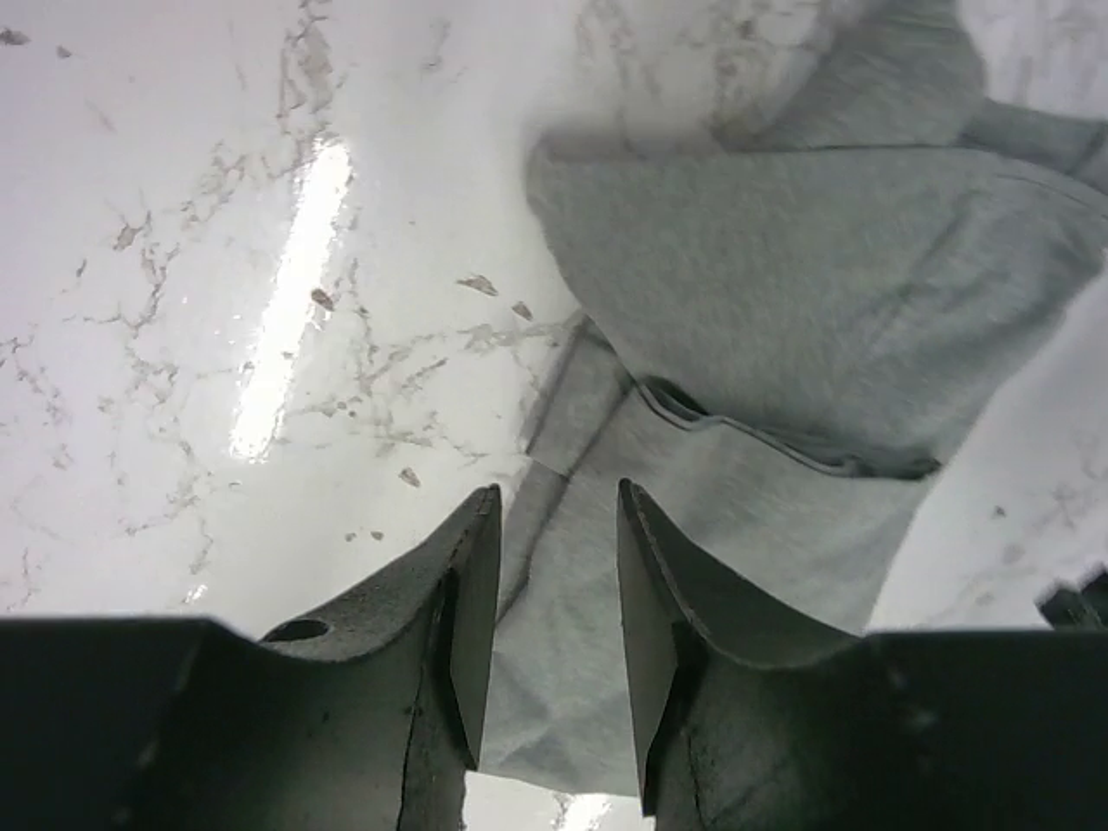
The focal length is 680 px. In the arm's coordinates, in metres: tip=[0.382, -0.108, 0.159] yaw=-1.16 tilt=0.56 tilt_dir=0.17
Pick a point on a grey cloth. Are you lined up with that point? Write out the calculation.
Grey cloth: at (814, 302)
Where the gripper would land: (508, 347)
Offset right in the picture ≈ 0.126 m
Offset up in the picture ≈ 0.018 m
Picture right, in the arm's axes = (cos(yaw), sin(yaw)) = (cos(-1.16), sin(-1.16)) = (0.399, -0.917)
Picture up, in the arm's axes = (-sin(yaw), cos(yaw)) = (0.917, 0.399)
Move = offset right * picture right + offset up * picture up = 0.126 * (0.399, -0.917) + 0.018 * (0.917, 0.399) = (0.067, -0.108) m
New position = tip + move = (0.382, -0.108) + (0.067, -0.108) = (0.449, -0.216) m
Distance to move = sqrt(0.067^2 + (-0.108)^2) = 0.127 m
Lined up (within 0.02 m)? 0.127 >= 0.02, so no
